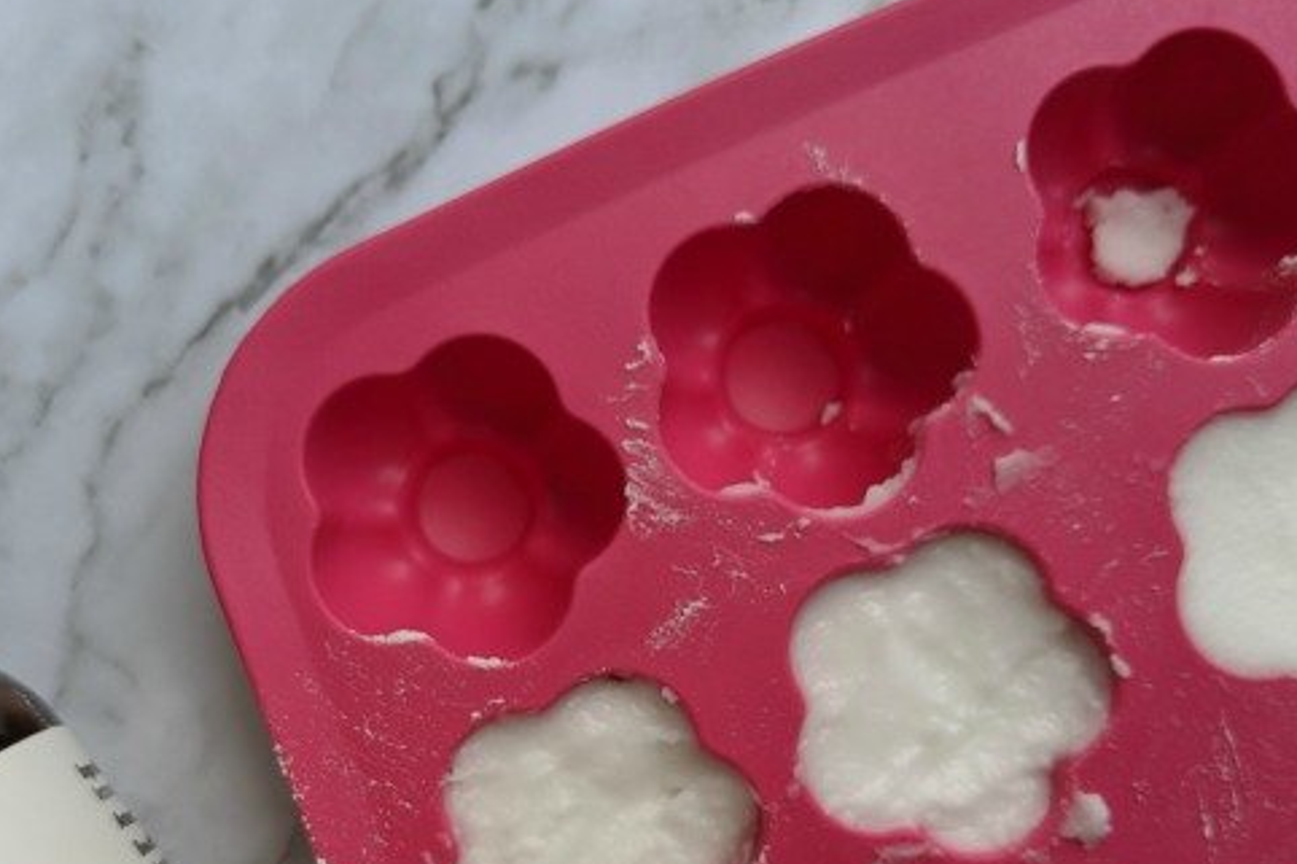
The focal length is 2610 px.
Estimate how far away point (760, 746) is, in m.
0.252
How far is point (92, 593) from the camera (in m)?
0.270
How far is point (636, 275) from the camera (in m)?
0.254
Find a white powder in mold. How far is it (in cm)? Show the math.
Pixel: (943, 693)
Opposite edges: (803, 784), (1066, 615)
Size in pixels = √((1066 - 803)² + (784 - 615)²) = 313 px
Actual size ≈ 3.1 cm
Distance from the camera = focal length · actual size / size in pixels = 2610 · 3.1 / 313 = 25.8 cm
